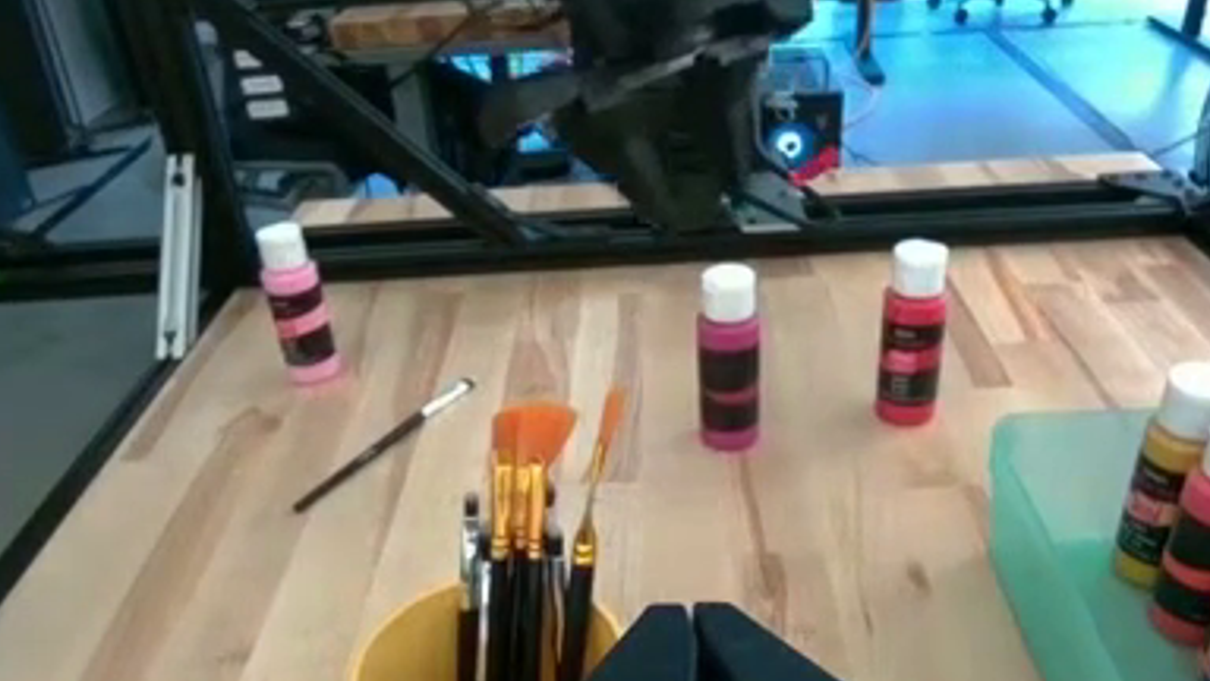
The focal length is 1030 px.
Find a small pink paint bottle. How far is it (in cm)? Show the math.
Position in the image: (291, 285)
Edge pixels: (273, 224), (320, 381)
Apparent span = √((320 − 273)² + (381 − 224)²) = 164 px
Actual span ≈ 10.1 cm
Depth = focal length × actual span / apparent span = 1030 × 10.1 / 164 = 63.4 cm
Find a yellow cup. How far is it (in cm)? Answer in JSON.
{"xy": [404, 666], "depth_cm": 32.2}
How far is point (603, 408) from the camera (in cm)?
60.9
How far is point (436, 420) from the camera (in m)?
0.613
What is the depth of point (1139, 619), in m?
0.434
